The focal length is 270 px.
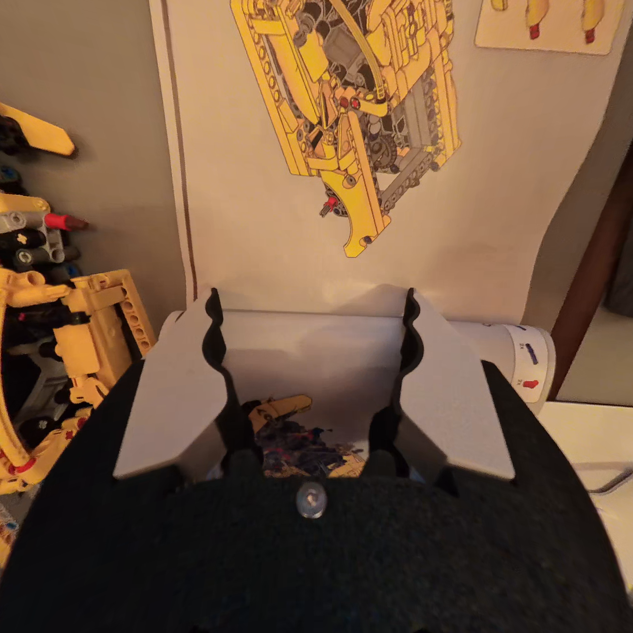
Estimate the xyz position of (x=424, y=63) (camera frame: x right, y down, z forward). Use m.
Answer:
(0.047, -0.110, 0.116)

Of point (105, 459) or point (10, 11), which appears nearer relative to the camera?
point (105, 459)

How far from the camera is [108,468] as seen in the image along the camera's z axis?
58 mm

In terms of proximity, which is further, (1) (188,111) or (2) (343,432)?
(2) (343,432)

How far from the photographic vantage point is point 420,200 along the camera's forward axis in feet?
0.428

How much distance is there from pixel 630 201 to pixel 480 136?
0.296 feet

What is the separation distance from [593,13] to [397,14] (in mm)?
82

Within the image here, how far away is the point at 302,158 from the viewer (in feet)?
0.414

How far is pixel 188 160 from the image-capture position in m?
0.130

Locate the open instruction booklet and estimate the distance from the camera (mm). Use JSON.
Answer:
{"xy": [274, 267], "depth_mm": 145}

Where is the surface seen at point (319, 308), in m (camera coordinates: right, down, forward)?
(0.002, -0.005, 0.153)

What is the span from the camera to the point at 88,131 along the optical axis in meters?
0.127

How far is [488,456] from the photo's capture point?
60mm

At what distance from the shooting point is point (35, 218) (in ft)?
0.391

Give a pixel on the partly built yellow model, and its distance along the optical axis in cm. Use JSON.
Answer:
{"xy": [68, 342], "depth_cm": 11.8}

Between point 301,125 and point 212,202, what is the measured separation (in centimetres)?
5.6

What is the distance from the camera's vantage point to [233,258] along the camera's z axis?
0.143 meters

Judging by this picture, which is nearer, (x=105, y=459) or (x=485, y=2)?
(x=105, y=459)

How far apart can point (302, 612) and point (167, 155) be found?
0.551 feet
